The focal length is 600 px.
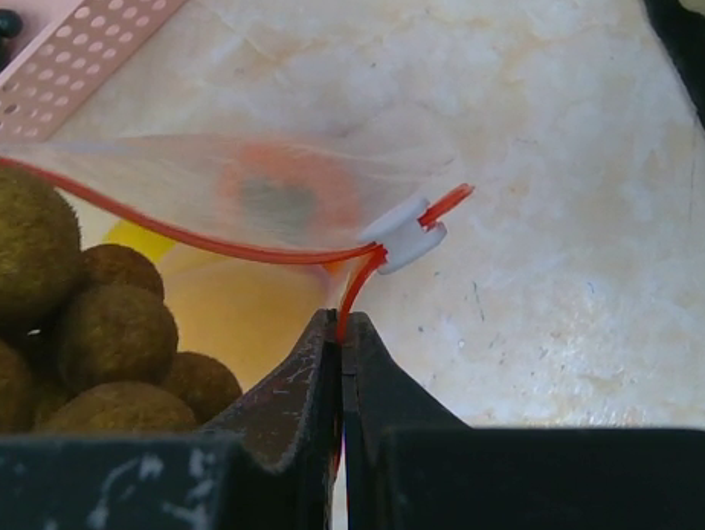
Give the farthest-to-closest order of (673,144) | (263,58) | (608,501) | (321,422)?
(263,58) → (673,144) → (321,422) → (608,501)

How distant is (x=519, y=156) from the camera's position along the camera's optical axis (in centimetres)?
35.5

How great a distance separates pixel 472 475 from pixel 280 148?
1.179ft

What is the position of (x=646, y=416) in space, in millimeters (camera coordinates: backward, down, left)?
(-350, 88, -172)

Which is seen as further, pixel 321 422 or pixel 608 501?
pixel 321 422

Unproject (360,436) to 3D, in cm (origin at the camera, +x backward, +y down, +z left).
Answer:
(-7.7, 2.2, -0.1)

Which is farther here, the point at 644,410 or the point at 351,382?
the point at 644,410

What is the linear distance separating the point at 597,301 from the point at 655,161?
89 mm

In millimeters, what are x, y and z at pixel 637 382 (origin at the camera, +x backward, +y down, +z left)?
(-350, 69, -167)

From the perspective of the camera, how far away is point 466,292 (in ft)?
1.195

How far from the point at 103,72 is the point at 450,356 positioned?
289mm

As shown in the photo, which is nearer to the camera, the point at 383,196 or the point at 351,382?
the point at 351,382

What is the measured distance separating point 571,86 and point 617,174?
5.9 centimetres

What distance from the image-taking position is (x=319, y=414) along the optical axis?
0.285ft

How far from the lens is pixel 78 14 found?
0.320m

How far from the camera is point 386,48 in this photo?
0.366 metres

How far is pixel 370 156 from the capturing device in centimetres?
37.0

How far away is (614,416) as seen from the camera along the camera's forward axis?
13.89 inches

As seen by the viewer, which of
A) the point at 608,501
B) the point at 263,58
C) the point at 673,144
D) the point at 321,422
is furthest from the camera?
the point at 263,58

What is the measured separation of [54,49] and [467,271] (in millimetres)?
270

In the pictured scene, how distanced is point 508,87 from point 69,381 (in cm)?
31.1

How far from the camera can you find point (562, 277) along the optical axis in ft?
1.163

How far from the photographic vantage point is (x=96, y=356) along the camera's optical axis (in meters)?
0.110
